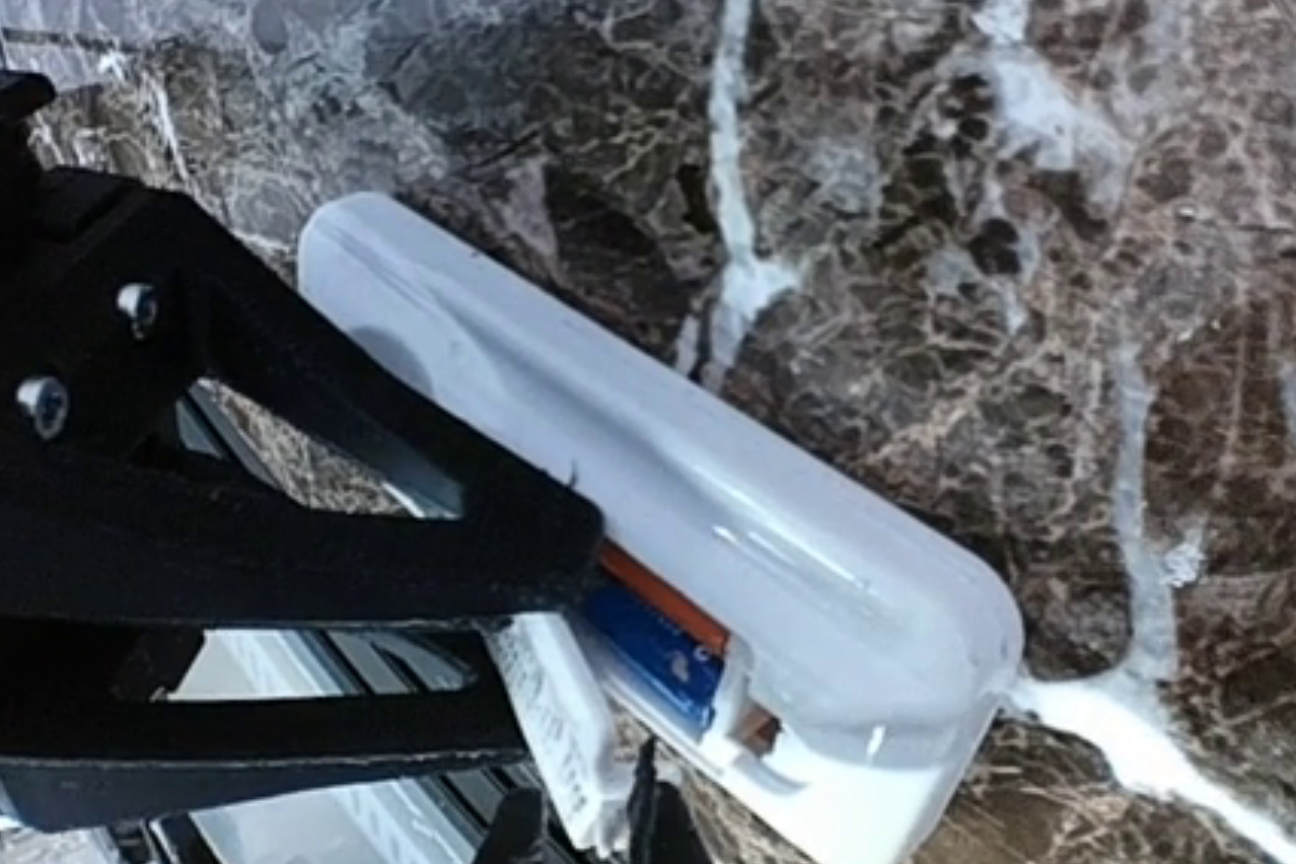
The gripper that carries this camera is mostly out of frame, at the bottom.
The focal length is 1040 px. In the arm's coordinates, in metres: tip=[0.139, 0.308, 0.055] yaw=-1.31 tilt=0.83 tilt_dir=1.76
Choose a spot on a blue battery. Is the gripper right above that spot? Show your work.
Blue battery: pixel (670, 661)
Spot straight below the gripper: (752, 710)
Offset right in the image ≈ -0.012 m
Offset up in the image ≈ 0.001 m
Image right, in the arm's axes = (cos(yaw), sin(yaw)) = (cos(-1.31), sin(-1.31)) = (0.258, -0.966)
Image up, in the arm's axes = (-sin(yaw), cos(yaw)) = (0.966, 0.258)
Move = offset right × image right + offset up × image up = -0.012 × (0.258, -0.966) + 0.001 × (0.966, 0.258) = (-0.002, 0.012) m
New position = tip + move = (0.139, 0.308) + (-0.002, 0.012) = (0.137, 0.320) m
Length of the move = √((-0.002)² + 0.012²) = 0.012 m
Lined up (within 0.02 m)? 0.012 < 0.02, so yes
